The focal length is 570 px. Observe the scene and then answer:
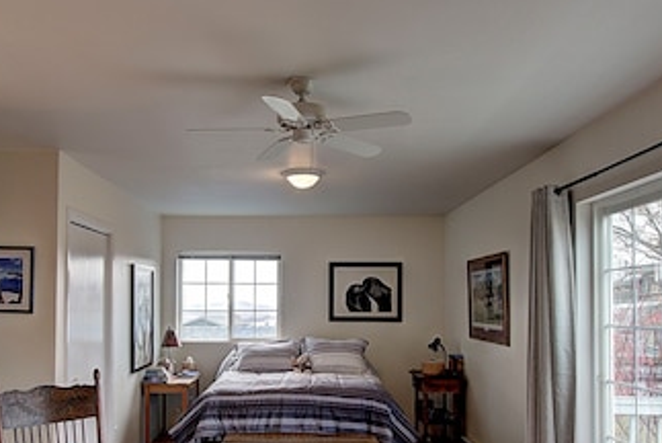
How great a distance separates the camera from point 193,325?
6196 millimetres

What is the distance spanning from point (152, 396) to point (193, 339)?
0.82 m

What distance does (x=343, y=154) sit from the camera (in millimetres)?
3863

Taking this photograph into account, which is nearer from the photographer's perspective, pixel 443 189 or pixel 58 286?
pixel 58 286

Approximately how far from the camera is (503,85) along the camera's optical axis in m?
2.68

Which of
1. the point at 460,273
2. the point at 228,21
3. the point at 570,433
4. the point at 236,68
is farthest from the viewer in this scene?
the point at 460,273

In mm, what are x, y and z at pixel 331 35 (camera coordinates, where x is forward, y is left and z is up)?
(2176, 9, 648)

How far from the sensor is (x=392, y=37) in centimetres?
220

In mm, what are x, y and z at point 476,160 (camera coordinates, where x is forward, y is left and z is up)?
(4066, -981, 381)

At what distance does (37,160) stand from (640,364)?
12.1 feet

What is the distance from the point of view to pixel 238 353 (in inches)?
215

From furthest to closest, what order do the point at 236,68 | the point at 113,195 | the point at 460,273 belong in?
the point at 460,273, the point at 113,195, the point at 236,68

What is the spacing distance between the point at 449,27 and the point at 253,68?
0.79 meters

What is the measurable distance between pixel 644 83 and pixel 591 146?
0.60 m

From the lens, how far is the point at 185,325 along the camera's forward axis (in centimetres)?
620

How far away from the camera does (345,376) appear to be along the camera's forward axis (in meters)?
4.90

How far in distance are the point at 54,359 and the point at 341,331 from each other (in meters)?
3.40

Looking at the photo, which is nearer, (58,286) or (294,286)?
(58,286)

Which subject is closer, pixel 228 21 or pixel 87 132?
pixel 228 21

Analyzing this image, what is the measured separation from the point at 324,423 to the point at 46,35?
2823mm

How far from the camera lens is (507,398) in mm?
4381

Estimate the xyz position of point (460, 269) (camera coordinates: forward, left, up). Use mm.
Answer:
(5769, -1275, -516)

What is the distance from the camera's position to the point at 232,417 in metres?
3.79
